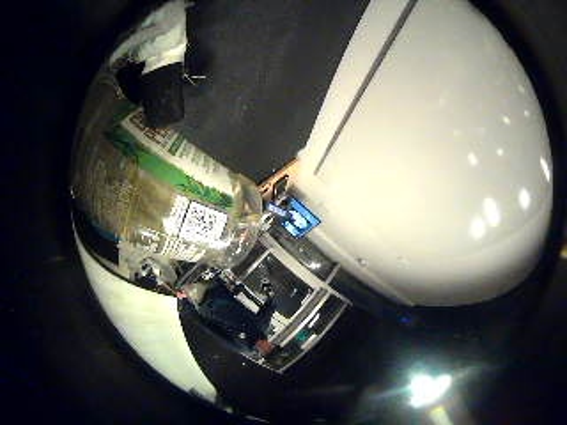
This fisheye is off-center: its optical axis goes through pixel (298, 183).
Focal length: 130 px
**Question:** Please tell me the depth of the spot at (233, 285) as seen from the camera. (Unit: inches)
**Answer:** about 45.7in

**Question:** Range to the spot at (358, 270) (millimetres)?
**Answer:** about 1582mm

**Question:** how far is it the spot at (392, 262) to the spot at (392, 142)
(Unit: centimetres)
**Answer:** about 122.0cm

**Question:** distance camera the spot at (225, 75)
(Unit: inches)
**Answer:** about 8.0in

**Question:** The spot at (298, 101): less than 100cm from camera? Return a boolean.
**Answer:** true

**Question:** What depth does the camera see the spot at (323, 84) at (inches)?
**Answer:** about 20.3in

